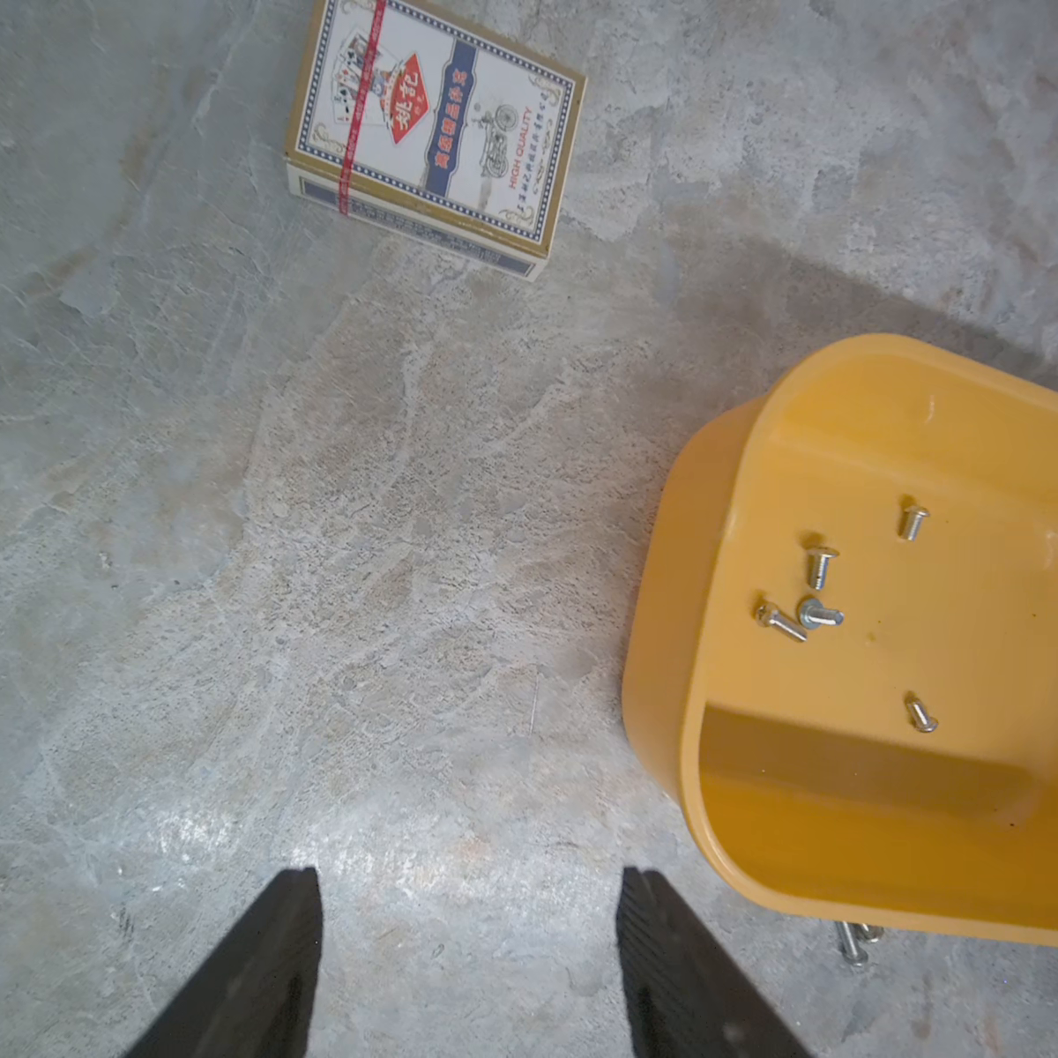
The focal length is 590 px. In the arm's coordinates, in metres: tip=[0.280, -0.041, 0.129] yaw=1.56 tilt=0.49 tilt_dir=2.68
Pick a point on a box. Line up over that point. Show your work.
Box: pixel (465, 119)
Spot straight below the gripper: (399, 695)
Gap right in the picture ≈ 0.019 m
Gap up in the picture ≈ 0.176 m
Picture right, in the arm's axes = (cos(yaw), sin(yaw)) = (cos(1.56), sin(1.56)) = (0.011, 1.000)
Picture up, in the arm's axes = (-sin(yaw), cos(yaw)) = (-1.000, 0.011)
Move = gap right × picture right + gap up × picture up = 0.019 × (0.011, 1.000) + 0.176 × (-1.000, 0.011) = (-0.176, 0.021) m
New position = tip + move = (0.280, -0.041) + (-0.176, 0.021) = (0.104, -0.020) m
Distance to move = √((-0.176)² + 0.021²) = 0.177 m
Already lined up (within 0.02 m)? 0.177 ≥ 0.02, so no
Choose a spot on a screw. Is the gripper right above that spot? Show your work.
Screw: pixel (823, 556)
Spot straight below the gripper: (399, 695)
Gap right in the picture ≈ 0.166 m
Gap up in the picture ≈ 0.045 m
Picture right, in the arm's axes = (cos(yaw), sin(yaw)) = (cos(1.56), sin(1.56)) = (0.011, 1.000)
Picture up, in the arm's axes = (-sin(yaw), cos(yaw)) = (-1.000, 0.011)
Move = gap right × picture right + gap up × picture up = 0.166 × (0.011, 1.000) + 0.045 × (-1.000, 0.011) = (-0.043, 0.166) m
New position = tip + move = (0.280, -0.041) + (-0.043, 0.166) = (0.237, 0.125) m
Distance to move = √((-0.043)² + 0.166²) = 0.171 m
Lined up (within 0.02 m)? 0.171 ≥ 0.02, so no
